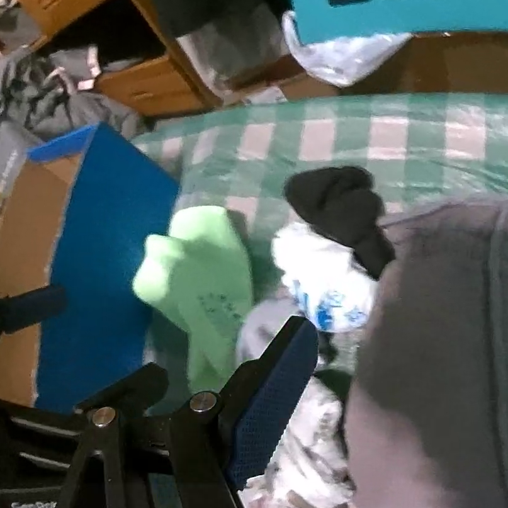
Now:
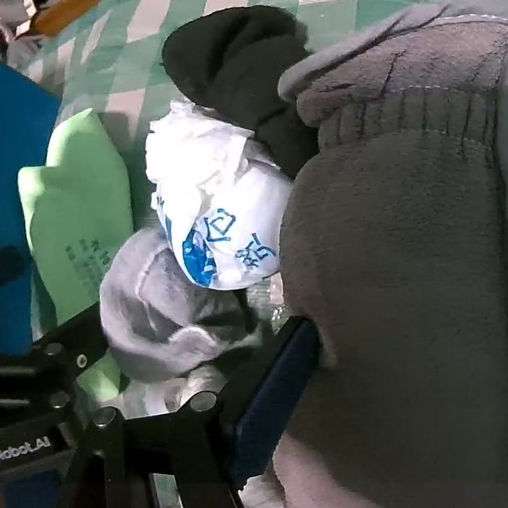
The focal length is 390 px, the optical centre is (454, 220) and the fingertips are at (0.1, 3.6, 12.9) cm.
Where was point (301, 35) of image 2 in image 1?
[370, 183]
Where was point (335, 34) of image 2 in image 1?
[391, 184]
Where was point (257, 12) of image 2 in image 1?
[348, 173]
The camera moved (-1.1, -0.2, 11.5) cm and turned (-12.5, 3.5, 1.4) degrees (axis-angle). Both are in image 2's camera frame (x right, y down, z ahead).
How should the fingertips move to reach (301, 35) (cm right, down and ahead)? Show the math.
Match in image 1: (370, 183)
Lens distortion: too large to triangulate
Estimated depth ≈ 15.6 cm
Right of the camera ≈ -7.1 cm
Down from the camera ≈ -8.6 cm
Offset = (right, down, depth) - fingertips = (-7.1, -8.6, 15.6) - (0.1, 3.6, 12.9) = (-7.2, -12.2, 2.7) cm
Would closing now pinch that exact spot? no
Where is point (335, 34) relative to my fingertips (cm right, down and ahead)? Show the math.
Match in image 1: (391, 184)
Lens distortion: too large to triangulate
Estimated depth ≈ 15.6 cm
Right of the camera ≈ -5.4 cm
Down from the camera ≈ -8.4 cm
Offset = (right, down, depth) - fingertips = (-5.4, -8.4, 15.6) - (0.1, 3.6, 12.9) = (-5.5, -12.0, 2.7) cm
Would closing now pinch that exact spot? no
